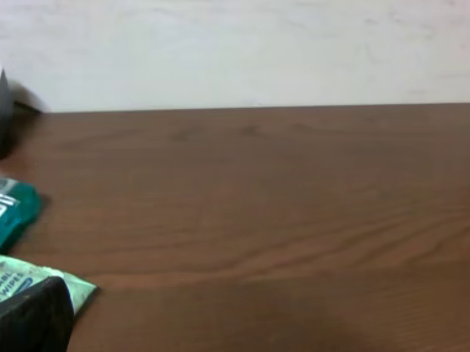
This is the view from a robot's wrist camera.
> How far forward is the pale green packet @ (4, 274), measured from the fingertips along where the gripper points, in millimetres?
about 145 millimetres
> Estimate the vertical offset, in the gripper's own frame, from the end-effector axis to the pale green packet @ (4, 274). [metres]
down: 0.110 metres
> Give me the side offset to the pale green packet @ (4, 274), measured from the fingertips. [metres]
left: 0.181 metres
